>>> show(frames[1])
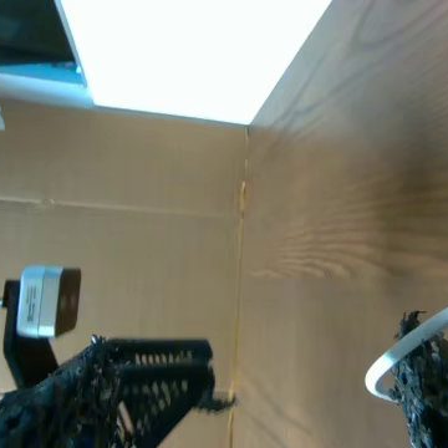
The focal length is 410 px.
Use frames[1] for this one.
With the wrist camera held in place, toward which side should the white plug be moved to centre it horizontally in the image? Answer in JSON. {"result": "right"}
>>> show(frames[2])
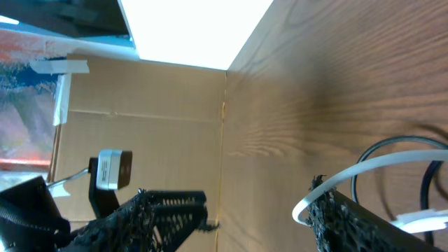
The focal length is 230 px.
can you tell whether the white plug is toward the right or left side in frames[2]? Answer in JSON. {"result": "left"}
